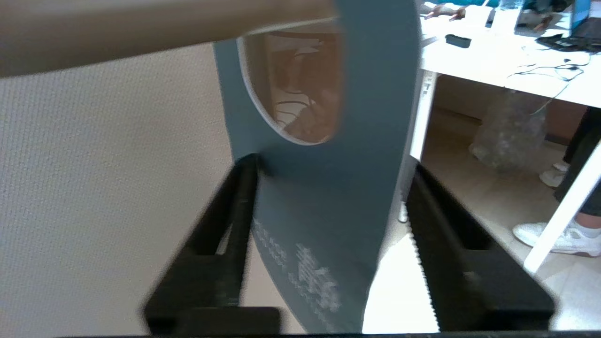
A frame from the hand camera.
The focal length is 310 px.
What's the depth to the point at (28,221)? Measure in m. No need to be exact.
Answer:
approx. 0.14 meters
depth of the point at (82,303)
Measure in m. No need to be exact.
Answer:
approx. 0.18 meters
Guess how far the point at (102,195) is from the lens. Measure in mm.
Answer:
approx. 149 millimeters
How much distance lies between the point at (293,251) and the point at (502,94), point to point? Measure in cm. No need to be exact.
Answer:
approx. 173 centimeters
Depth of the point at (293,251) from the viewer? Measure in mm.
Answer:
approx. 133 millimeters
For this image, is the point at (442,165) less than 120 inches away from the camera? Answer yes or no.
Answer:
yes
